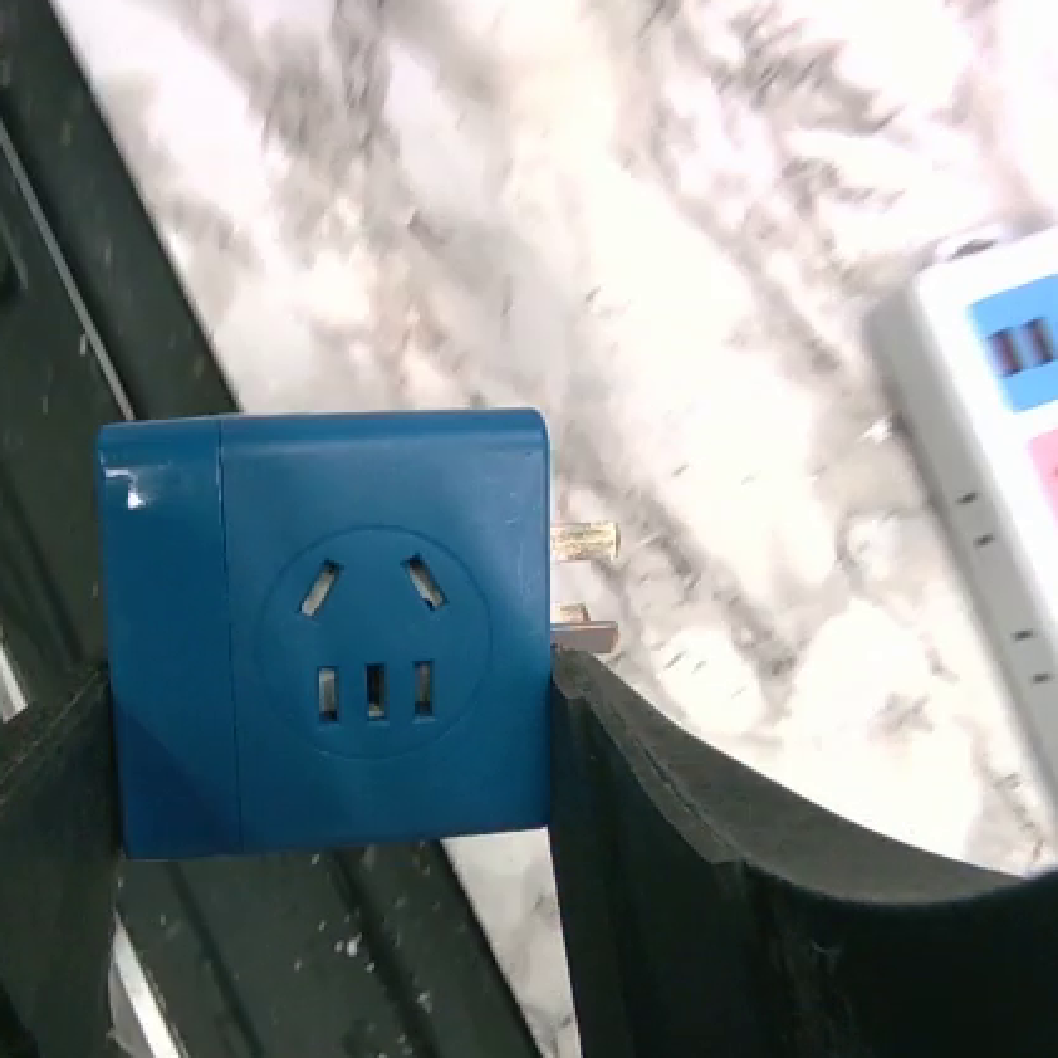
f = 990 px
Question: Hey, how wide's the dark blue cube adapter, in inches? Number only.
Answer: 2.2

Question: What's nearer the camera in this picture, the white power strip or the dark blue cube adapter?
Answer: dark blue cube adapter

Question: What's the spatial distance between the white power strip at (1034, 353) and the dark blue cube adapter at (330, 579), in inches? Number only.
Answer: 9.8

